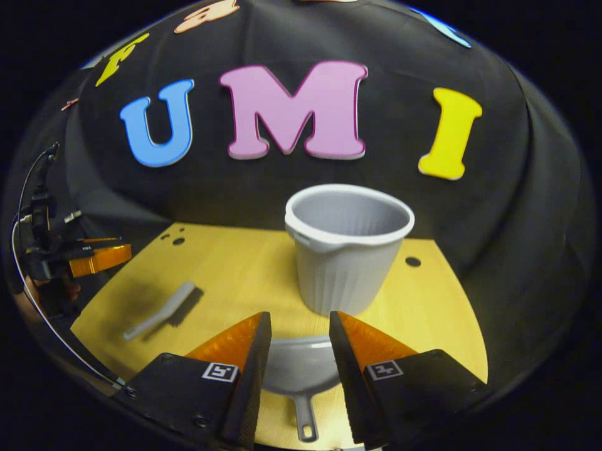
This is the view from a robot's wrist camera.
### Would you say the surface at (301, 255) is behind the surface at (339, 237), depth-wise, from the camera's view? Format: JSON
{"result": true}

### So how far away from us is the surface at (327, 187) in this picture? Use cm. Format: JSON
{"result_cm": 40.9}

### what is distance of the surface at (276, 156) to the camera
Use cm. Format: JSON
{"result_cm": 49.0}

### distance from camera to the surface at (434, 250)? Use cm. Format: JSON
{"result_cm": 56.3}

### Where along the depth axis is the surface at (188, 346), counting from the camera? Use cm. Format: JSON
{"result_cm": 28.7}

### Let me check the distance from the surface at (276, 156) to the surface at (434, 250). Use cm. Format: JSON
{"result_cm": 59.8}

